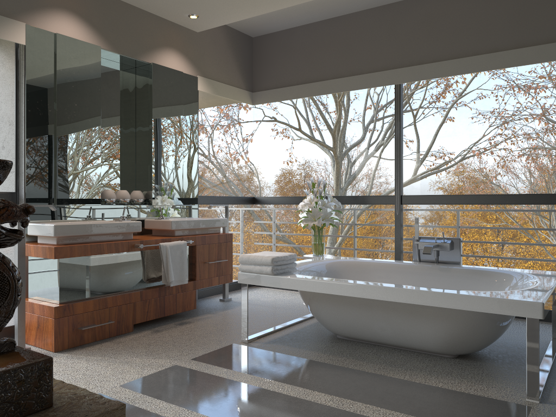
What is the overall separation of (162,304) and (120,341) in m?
0.56

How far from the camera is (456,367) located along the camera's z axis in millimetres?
2922

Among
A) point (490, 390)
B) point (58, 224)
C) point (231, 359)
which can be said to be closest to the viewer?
point (490, 390)

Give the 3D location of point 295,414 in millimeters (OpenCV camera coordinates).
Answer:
(83, 995, 2272)

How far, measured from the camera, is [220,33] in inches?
209

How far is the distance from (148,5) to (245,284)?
2.69 meters

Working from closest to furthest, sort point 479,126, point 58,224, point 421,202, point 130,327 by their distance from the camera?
point 58,224
point 130,327
point 421,202
point 479,126

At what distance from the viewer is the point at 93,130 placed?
13.0 feet

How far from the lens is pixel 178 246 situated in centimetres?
402

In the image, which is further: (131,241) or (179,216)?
(179,216)

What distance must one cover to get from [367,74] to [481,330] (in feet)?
9.62

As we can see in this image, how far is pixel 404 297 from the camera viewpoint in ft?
9.15

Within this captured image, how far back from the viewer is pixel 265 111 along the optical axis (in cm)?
857

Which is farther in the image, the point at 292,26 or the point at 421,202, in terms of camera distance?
the point at 292,26

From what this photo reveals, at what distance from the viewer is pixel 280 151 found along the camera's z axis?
26.7 feet

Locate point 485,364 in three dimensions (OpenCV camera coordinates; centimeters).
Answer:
(129, 100, 299)

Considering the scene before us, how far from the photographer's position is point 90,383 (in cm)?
266

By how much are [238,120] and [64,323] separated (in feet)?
47.6

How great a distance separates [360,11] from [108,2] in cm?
249

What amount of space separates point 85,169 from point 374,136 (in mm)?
4276

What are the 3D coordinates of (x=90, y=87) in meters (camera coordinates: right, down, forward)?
(-1.53, -0.96, 3.95)

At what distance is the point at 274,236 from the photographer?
1032 centimetres

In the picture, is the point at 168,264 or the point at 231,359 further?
the point at 168,264
